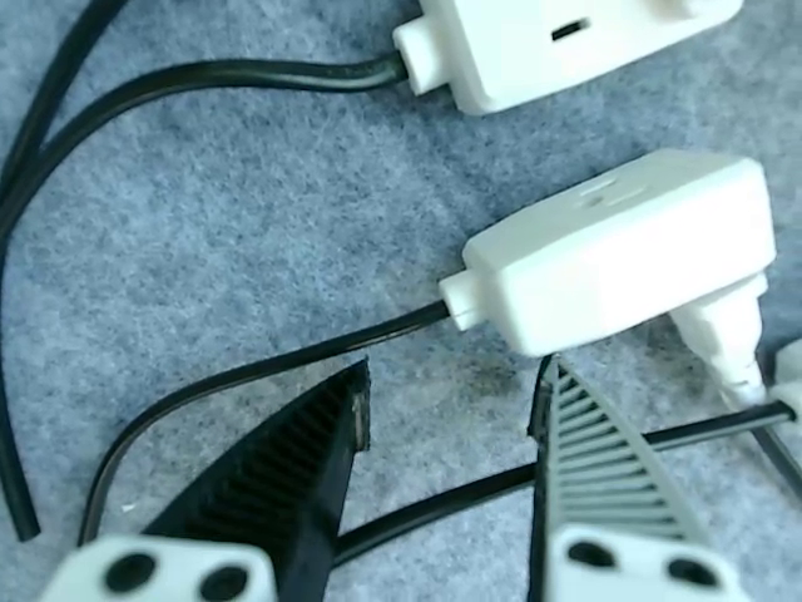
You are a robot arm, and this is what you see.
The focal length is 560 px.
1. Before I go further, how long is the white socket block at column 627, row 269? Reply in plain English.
About 0.056 metres.
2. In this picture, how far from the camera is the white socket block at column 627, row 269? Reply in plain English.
Around 0.095 metres.
